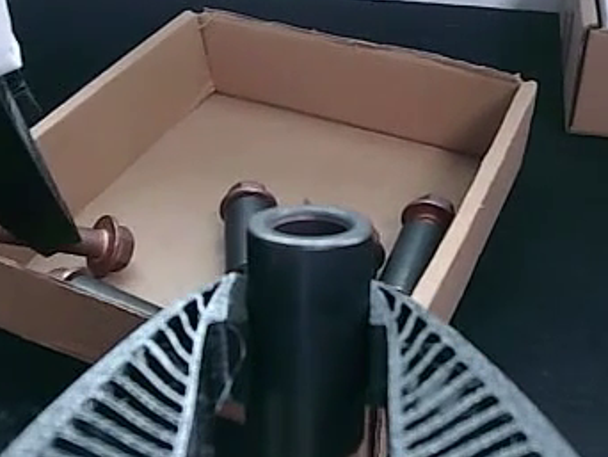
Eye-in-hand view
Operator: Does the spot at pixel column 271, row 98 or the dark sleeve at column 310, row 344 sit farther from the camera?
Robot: spot at pixel column 271, row 98
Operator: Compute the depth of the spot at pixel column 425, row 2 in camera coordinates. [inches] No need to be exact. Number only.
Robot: 17
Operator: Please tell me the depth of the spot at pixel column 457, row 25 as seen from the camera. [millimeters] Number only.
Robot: 421
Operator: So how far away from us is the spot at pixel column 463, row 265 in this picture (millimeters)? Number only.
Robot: 255
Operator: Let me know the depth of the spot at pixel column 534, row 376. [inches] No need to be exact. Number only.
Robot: 10
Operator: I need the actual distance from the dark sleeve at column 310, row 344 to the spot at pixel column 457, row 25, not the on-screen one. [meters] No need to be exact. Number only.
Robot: 0.33
